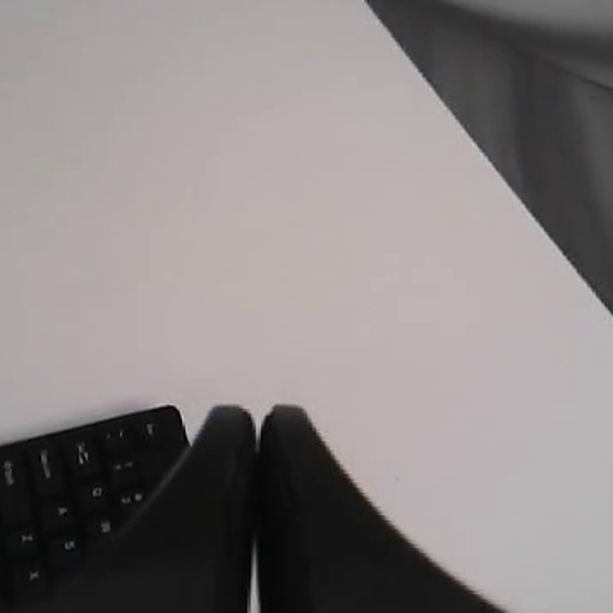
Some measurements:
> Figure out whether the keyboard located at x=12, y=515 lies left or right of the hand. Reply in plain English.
Left.
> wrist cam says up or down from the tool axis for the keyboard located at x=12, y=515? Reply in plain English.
Camera frame says down.
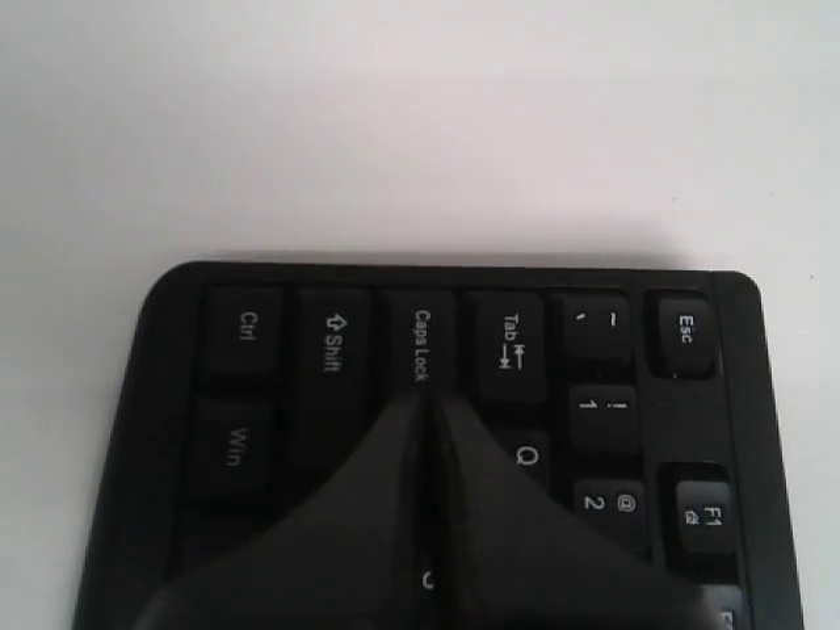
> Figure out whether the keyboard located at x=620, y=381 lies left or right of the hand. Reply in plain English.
Right.
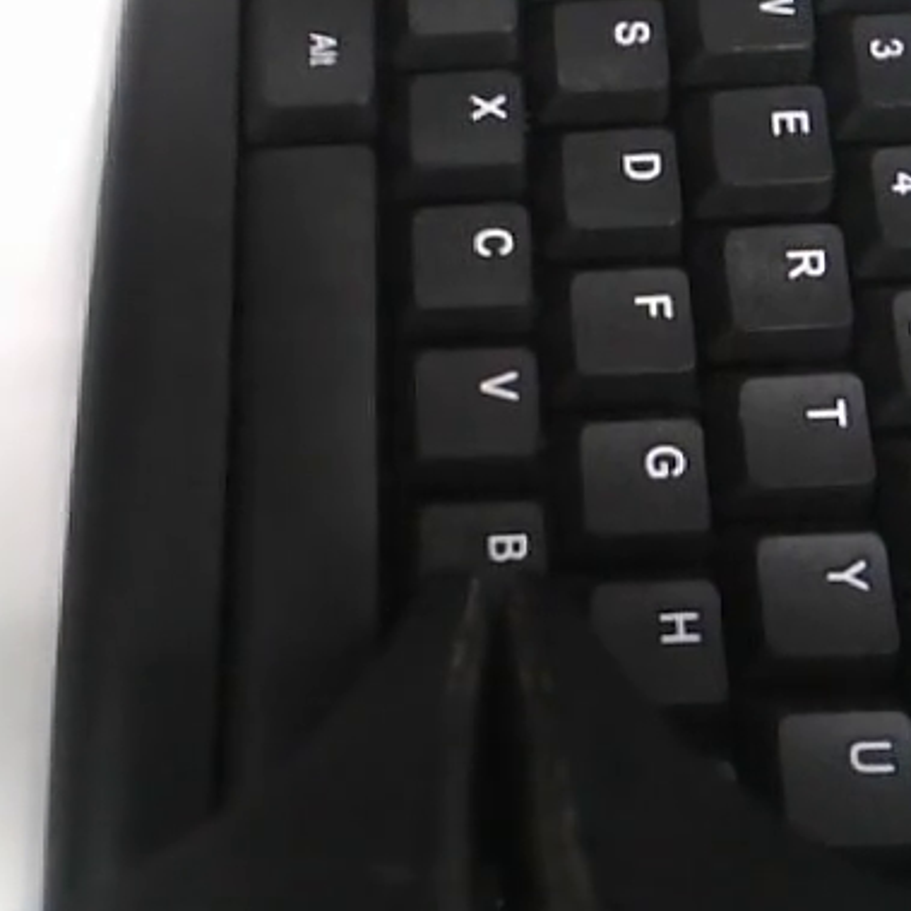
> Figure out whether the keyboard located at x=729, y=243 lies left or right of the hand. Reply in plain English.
Right.
